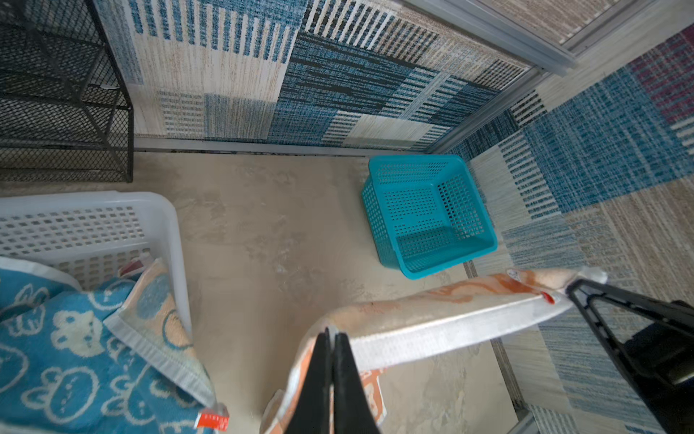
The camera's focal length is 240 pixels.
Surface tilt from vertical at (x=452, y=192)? 7 deg
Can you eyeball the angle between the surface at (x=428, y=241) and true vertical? 87 deg
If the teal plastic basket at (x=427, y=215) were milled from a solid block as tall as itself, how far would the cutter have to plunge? 0.101 m
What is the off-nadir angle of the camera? 35 deg
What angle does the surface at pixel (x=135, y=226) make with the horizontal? 76 deg
